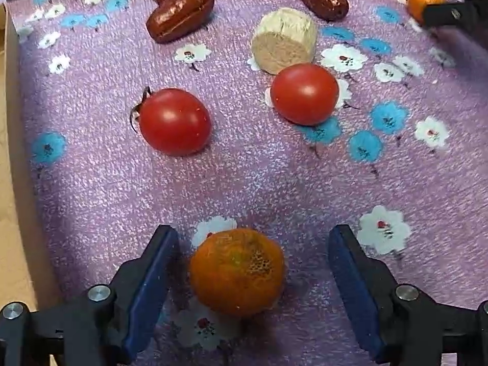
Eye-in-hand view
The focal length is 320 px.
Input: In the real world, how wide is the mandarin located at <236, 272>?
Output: About 0.032 metres.
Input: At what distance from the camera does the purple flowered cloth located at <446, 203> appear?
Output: About 0.131 metres.
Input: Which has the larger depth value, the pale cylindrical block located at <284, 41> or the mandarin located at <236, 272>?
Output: The pale cylindrical block.
